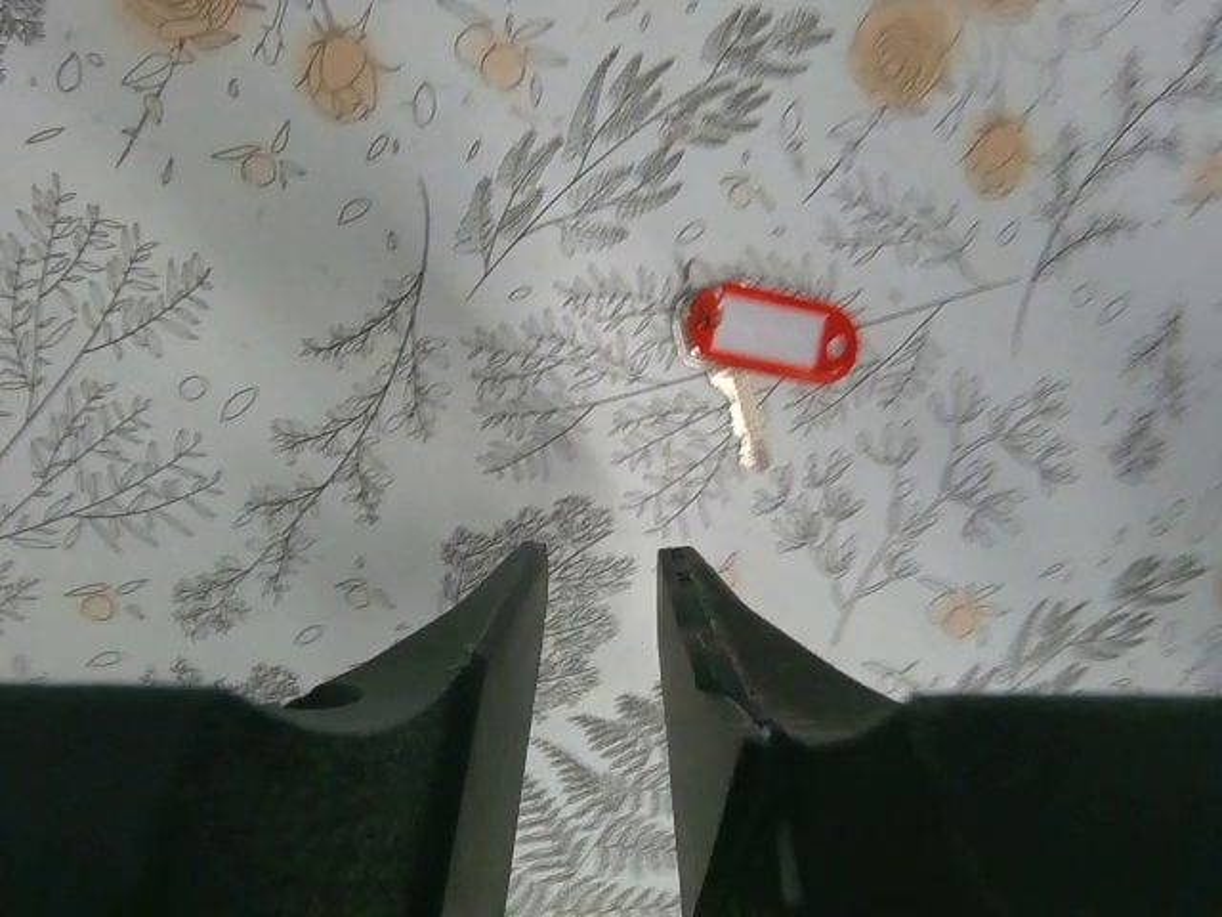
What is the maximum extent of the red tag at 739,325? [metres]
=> 0.048 meters
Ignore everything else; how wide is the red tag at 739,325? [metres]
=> 0.021 meters
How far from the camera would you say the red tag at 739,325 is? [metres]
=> 0.197 meters
